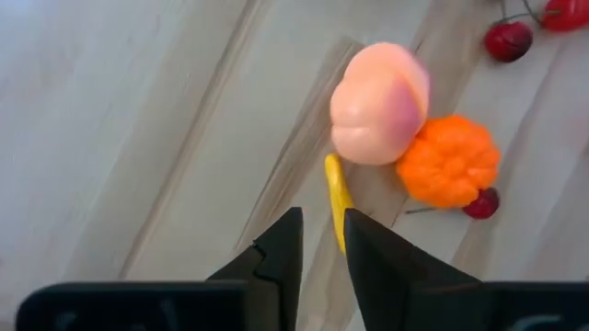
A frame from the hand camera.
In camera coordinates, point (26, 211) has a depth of 0.18 m.
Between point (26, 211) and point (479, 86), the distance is 0.29 m.
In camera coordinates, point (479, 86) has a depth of 0.19 m.
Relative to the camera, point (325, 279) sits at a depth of 0.19 m.
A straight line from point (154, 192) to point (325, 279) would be 0.12 m long.
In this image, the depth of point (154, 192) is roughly 0.18 m.
